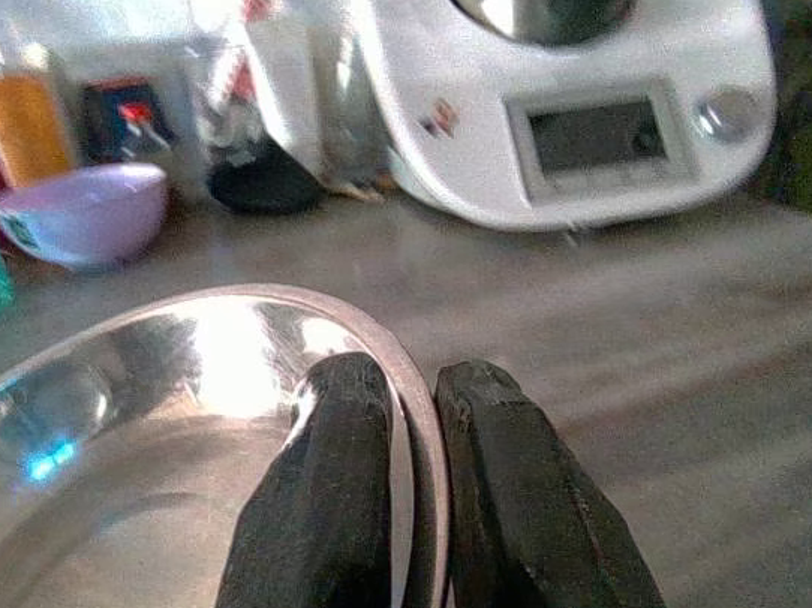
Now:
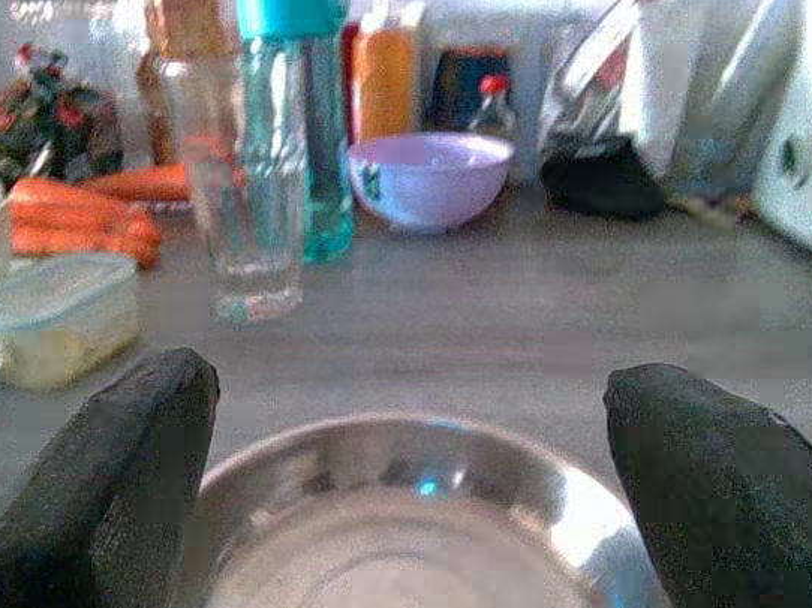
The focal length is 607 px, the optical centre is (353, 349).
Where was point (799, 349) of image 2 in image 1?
[411, 293]
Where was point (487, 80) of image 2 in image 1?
[128, 109]
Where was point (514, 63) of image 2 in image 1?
[160, 89]
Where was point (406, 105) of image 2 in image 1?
[58, 145]
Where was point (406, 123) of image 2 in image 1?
[62, 163]
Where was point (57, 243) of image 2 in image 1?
out of view
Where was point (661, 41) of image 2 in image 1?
[274, 51]
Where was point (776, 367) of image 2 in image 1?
[390, 313]
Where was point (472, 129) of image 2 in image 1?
[129, 158]
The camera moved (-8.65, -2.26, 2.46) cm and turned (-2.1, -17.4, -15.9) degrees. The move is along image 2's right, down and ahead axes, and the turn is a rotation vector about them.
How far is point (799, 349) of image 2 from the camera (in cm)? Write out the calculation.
Same point in image 1: (411, 293)
Lens distortion: small
Without the rotation = (411, 293) rotated by (2.1, 17.4, 15.9) degrees = (625, 312)
Disparity in x = 625 - 799 = -174 px
Pixels from centre = 625 - 353 = 272 px
Depth = (focal length * move right - pixels from centre * move ahead) / disparity = (607 * (-8.65) - 272 * 2.46) / (-174) = (-5250.55 - 669.12) / (-174) = -5919.67 / (-174) = 34.0 cm
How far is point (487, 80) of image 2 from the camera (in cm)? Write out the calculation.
Same point in image 1: (128, 109)
Lens distortion: small
Without the rotation = (128, 109) rotated by (2.1, 17.4, 15.9) degrees = (391, 69)
Disparity in x = 391 - 487 = -96 px
Pixels from centre = 391 - 353 = 38 px
Depth = (focal length * move right - pixels from centre * move ahead) / disparity = (607 * (-8.65) - 38 * 2.46) / (-96) = (-5250.55 - 93.48) / (-96) = -5344.03 / (-96) = 55.7 cm
